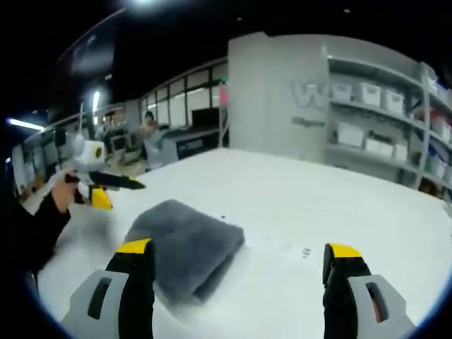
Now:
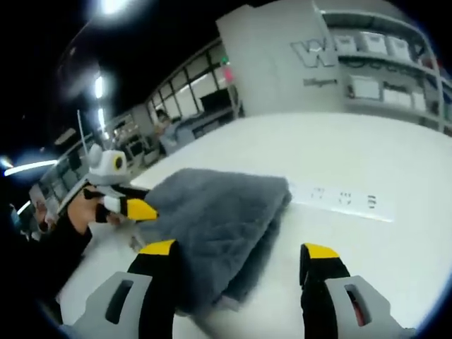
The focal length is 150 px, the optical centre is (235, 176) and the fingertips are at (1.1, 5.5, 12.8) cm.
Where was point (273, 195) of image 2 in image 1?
[231, 240]
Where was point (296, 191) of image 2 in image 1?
[250, 235]
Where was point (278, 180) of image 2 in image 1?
[237, 229]
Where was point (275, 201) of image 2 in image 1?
[231, 244]
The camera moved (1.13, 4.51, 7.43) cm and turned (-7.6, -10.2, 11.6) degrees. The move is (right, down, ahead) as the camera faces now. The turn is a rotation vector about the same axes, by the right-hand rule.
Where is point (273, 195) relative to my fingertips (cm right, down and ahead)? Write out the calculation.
Same point in image 1: (231, 240)
Lens distortion: too large to triangulate
Depth ≈ 15.2 cm
Right of the camera = (x − centre x) × depth ÷ focal length = (273 − 235) × 15.2 ÷ 150 = 3.9 cm
Down from the camera = (y − centre y) × depth ÷ focal length = (195 − 176) × 15.2 ÷ 150 = 1.9 cm
Offset = (right, down, depth) − fingertips = (3.9, 1.9, 15.2) − (1.1, 5.5, 12.8) = (2.8, -3.6, 2.4) cm
Between the fingers? no
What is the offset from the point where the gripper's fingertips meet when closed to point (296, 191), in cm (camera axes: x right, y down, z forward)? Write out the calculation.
Same point in image 1: (250, 235)
Lens distortion: too large to triangulate
Depth ≈ 21.4 cm
Right of the camera ≈ 9.2 cm
Down from the camera ≈ 2.2 cm
Offset = (right, down, depth) − fingertips = (9.2, 2.2, 21.4) − (1.1, 5.5, 12.8) = (8.1, -3.3, 8.6) cm
Between the fingers? no
